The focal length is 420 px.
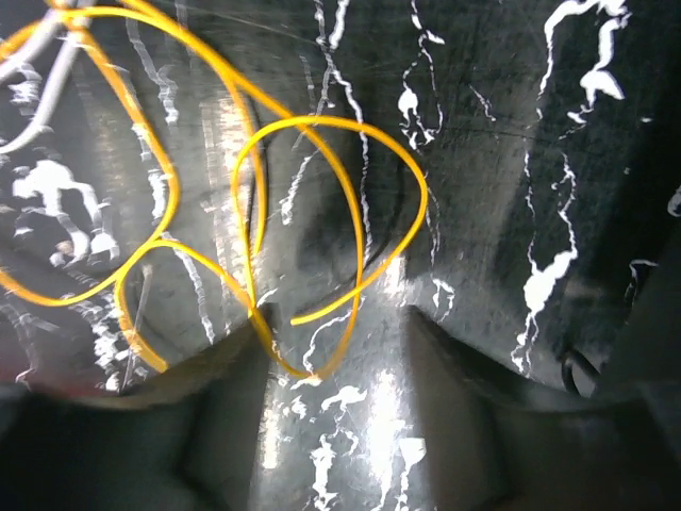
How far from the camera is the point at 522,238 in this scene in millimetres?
151

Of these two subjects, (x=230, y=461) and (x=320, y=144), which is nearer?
(x=230, y=461)

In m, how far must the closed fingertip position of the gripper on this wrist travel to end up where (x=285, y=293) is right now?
0.032

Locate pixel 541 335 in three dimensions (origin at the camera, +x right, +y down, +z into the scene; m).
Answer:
(0.080, 0.031, 0.170)

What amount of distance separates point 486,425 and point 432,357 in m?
0.036

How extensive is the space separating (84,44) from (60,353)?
145mm

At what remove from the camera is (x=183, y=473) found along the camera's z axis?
61mm

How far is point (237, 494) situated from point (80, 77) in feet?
0.453

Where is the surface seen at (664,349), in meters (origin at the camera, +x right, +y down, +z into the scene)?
(0.091, 0.026, 0.117)

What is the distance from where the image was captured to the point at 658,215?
0.142 meters

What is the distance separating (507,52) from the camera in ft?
0.404

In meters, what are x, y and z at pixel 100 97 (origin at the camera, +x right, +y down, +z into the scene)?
(-0.083, -0.055, 0.140)

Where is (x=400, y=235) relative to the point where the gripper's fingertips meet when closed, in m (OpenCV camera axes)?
(0.022, -0.028, 0.005)

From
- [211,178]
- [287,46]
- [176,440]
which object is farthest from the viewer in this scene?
[211,178]

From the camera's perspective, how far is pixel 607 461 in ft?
0.130

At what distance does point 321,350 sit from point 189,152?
97 mm

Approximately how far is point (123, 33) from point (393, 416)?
187 mm

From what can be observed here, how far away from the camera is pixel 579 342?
16.9 centimetres

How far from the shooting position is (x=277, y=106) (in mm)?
137

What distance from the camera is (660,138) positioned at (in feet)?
0.427

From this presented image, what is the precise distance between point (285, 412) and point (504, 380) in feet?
0.481

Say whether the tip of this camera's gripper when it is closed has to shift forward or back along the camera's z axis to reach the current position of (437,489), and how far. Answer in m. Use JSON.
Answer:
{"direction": "back", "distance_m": 0.054}

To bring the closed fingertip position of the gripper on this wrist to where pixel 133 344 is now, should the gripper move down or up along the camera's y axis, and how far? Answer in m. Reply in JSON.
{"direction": "down", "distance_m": 0.020}

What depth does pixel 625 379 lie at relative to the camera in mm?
132

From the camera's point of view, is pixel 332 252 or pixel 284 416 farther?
pixel 284 416

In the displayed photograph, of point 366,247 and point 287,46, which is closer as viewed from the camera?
point 287,46

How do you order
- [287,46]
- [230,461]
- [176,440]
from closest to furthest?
[176,440]
[230,461]
[287,46]
